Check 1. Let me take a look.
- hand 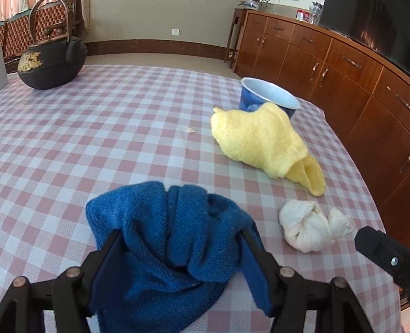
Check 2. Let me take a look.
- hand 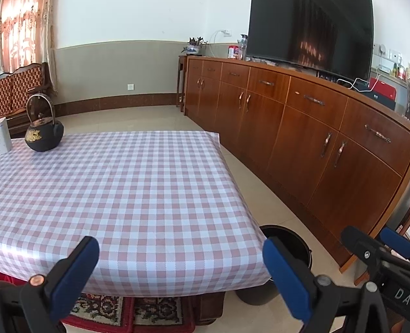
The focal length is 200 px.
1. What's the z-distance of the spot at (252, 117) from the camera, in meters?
1.353
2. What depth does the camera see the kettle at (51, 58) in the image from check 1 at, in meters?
0.222
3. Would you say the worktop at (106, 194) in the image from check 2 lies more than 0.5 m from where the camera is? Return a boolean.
False
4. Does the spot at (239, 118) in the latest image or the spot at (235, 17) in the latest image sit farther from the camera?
spot at (235, 17) in the latest image
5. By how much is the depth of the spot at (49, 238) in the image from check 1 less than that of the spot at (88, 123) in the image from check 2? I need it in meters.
1.928
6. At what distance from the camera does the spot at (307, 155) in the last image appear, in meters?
0.973
